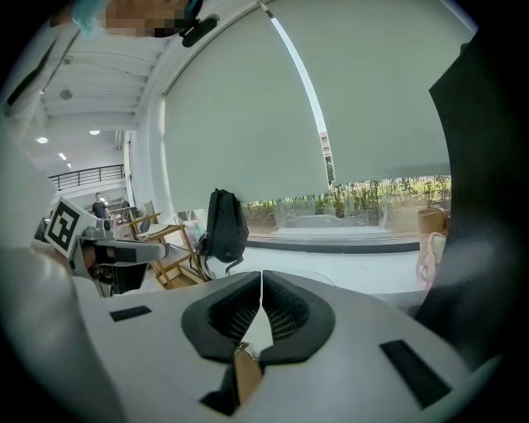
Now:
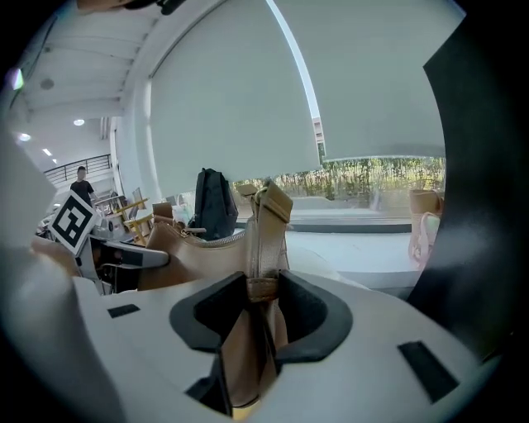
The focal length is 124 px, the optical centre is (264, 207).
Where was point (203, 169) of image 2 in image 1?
[216, 190]
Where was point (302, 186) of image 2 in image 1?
[311, 202]
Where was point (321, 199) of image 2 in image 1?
[330, 217]
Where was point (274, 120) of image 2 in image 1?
[283, 144]
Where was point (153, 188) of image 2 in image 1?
[165, 203]
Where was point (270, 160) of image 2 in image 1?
[280, 183]
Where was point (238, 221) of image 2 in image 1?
[248, 239]
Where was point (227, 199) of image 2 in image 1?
[239, 219]
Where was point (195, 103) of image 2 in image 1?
[208, 125]
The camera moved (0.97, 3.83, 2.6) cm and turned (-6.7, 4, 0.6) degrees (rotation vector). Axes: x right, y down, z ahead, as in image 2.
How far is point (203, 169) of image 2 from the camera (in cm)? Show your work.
Same point in image 1: (216, 190)
Lens distortion: small
Without the rotation = (216, 190) rotated by (6.7, -4, -0.6) degrees = (204, 175)
Shift in y = 175 - 169 = 6 px, too small to triangulate
Depth by eye ≈ 76.3 cm
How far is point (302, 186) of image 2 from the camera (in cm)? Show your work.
Same point in image 1: (311, 202)
Lens distortion: small
Without the rotation = (311, 202) rotated by (6.7, -4, -0.6) degrees = (302, 187)
Shift in y = 187 - 186 = 1 px, too small to triangulate
Depth by eye ≈ 102.1 cm
